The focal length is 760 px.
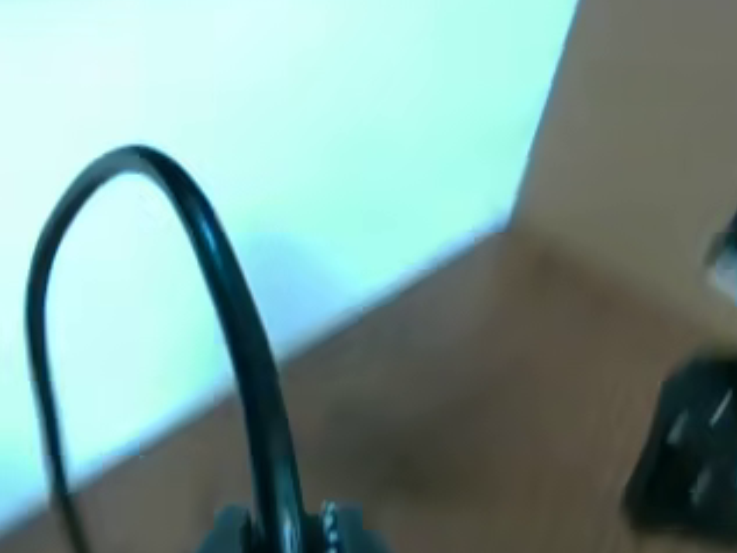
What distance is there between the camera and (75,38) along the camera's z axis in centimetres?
35.7

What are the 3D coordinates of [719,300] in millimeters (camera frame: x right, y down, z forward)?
(360, 25, 821)

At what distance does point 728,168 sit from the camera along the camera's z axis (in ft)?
2.512

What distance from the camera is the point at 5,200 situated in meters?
0.368

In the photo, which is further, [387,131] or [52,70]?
[387,131]

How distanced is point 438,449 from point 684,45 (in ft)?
1.479

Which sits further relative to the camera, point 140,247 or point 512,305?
point 512,305

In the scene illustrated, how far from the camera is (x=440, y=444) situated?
25.02 inches

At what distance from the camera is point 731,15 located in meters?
0.713

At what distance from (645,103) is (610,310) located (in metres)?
0.220

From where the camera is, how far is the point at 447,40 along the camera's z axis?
63.8 centimetres

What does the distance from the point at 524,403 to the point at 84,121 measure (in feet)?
1.541

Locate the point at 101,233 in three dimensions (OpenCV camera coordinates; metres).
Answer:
(-0.158, -0.025, 0.431)

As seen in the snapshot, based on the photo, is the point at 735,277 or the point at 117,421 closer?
the point at 735,277

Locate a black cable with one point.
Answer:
[249,363]

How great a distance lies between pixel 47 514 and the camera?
505 mm

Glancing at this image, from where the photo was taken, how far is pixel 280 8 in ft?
1.518

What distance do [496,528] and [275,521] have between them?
1.729 ft
